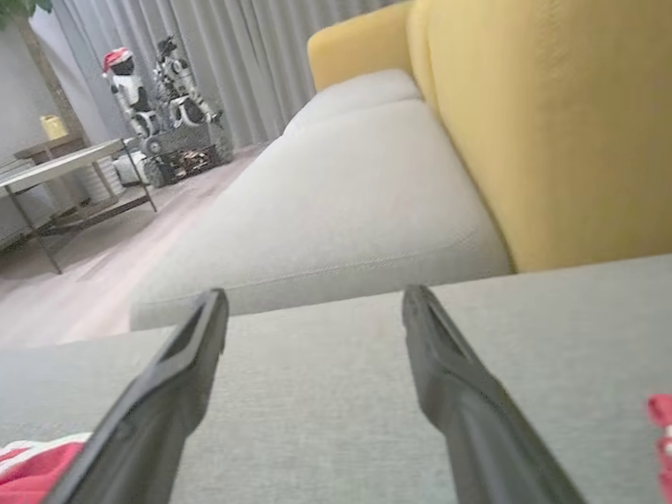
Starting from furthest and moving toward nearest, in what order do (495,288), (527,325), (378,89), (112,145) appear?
(112,145) → (378,89) → (495,288) → (527,325)

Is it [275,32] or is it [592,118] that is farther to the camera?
[275,32]

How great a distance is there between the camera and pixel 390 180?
2.388 feet

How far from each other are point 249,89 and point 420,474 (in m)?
3.779

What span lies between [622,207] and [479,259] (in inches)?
6.37

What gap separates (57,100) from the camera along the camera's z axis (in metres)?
3.073

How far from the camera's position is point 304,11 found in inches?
131.60

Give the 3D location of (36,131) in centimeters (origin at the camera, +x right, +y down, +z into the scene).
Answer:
(-216.5, -87.3, 301.8)

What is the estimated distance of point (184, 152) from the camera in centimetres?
326.4

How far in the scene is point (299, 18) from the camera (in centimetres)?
336.6

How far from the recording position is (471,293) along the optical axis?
0.374 m

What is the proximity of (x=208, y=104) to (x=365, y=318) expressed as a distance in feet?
11.349

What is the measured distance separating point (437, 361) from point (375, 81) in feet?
7.617

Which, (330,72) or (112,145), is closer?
(112,145)

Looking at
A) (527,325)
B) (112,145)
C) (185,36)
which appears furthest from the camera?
(185,36)

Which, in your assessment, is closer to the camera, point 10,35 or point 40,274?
point 40,274

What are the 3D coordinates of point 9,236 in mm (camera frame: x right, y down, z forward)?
(-1859, -93, 2346)

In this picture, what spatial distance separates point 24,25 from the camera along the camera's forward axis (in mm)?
2885

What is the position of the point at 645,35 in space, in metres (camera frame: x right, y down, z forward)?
(0.250, -0.174, 0.362)

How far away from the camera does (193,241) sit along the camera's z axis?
72.6 cm

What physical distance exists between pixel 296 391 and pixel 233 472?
6.9 cm

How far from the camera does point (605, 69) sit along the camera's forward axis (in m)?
0.379

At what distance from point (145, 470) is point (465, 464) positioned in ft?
0.169
